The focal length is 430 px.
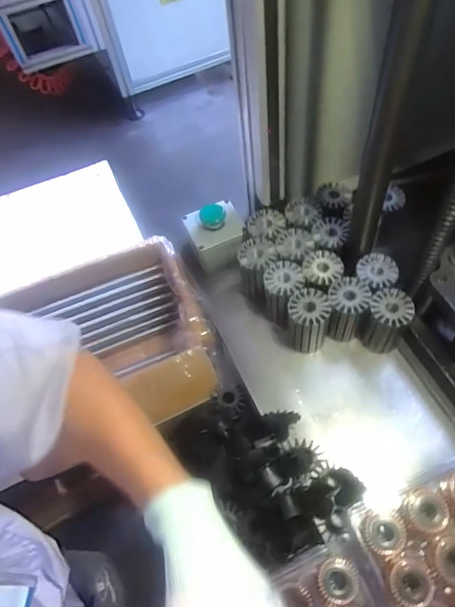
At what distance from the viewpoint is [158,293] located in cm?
72.2

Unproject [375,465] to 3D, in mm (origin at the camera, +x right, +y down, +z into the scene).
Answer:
(176, 192, 498)

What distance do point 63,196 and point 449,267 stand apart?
834 millimetres

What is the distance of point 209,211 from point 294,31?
25.2cm

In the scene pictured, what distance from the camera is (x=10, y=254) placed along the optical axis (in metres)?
1.07

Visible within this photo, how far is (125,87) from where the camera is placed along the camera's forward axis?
95.67 inches

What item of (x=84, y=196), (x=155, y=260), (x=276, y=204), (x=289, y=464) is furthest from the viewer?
(x=84, y=196)

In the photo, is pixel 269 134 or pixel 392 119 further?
pixel 269 134

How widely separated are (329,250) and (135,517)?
2.392ft

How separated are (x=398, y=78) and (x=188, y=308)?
1.270 ft

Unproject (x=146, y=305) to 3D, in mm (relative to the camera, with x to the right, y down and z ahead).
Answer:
(-129, 4, 727)

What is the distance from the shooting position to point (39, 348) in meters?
0.35

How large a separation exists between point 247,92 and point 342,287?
0.27m

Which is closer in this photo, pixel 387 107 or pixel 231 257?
pixel 387 107

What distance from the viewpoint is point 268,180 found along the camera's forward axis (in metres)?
0.60

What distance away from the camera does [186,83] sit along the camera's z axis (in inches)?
92.96

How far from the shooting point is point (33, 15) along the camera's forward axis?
7.729 feet

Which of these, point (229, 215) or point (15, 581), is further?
point (229, 215)

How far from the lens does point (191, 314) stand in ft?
2.05

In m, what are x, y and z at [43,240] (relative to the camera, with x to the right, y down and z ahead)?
(-0.424, -0.147, 1.063)

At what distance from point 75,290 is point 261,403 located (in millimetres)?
347

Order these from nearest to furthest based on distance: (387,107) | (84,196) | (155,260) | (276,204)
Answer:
(387,107) < (276,204) < (155,260) < (84,196)

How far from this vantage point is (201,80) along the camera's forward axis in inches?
91.15
